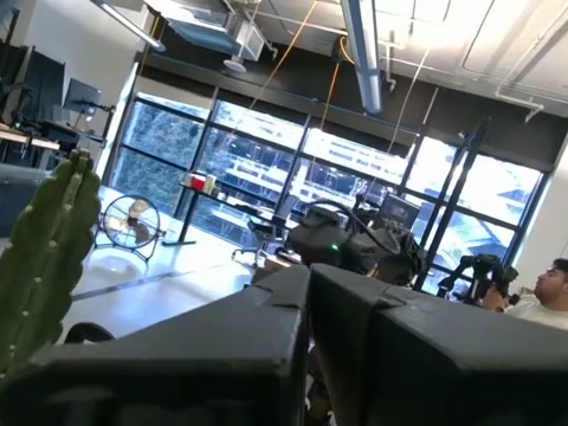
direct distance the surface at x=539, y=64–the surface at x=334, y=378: 4.57 meters
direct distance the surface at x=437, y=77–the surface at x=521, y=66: 0.96 meters
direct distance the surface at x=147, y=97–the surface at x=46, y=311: 5.75 meters
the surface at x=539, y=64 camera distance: 3.68 meters
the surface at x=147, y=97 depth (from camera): 5.51 meters
